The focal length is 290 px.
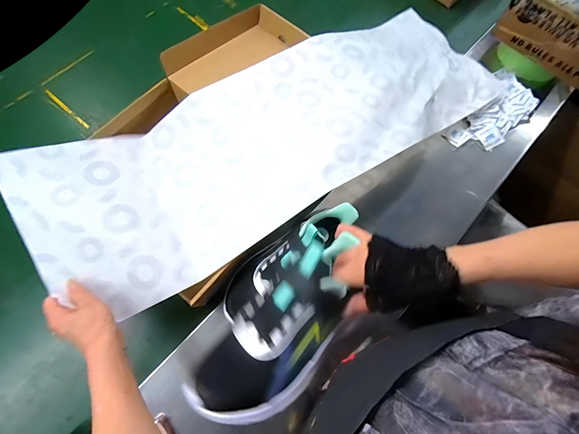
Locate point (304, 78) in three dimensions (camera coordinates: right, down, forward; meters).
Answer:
(0.025, -0.252, 0.531)

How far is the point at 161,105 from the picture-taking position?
52.2cm

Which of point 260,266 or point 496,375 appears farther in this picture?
point 260,266

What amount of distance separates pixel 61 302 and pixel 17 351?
0.730 ft

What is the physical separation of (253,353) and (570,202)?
3.997ft

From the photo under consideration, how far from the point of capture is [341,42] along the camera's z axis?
0.585 meters

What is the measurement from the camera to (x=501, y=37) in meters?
0.669

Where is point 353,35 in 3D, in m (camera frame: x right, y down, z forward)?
(0.131, -0.378, 0.611)

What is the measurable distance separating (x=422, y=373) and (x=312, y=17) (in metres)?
0.875

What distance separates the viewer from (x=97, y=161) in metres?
0.452

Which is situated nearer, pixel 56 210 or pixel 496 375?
pixel 496 375

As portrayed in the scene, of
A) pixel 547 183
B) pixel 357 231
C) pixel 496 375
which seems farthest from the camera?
pixel 547 183

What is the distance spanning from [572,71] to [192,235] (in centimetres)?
82.6

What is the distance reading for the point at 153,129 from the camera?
1.660ft

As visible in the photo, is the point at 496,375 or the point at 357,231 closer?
the point at 496,375

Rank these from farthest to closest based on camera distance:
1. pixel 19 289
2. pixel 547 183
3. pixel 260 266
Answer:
pixel 547 183, pixel 19 289, pixel 260 266

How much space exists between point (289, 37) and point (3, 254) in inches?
27.08

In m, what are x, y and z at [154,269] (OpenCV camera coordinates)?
(-0.190, 0.073, 0.405)

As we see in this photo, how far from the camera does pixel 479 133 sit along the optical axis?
0.638m

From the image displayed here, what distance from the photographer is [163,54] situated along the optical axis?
1.583 ft

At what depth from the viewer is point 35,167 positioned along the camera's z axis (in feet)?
1.325

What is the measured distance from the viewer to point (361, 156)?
48.0 centimetres

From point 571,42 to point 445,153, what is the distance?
0.996ft
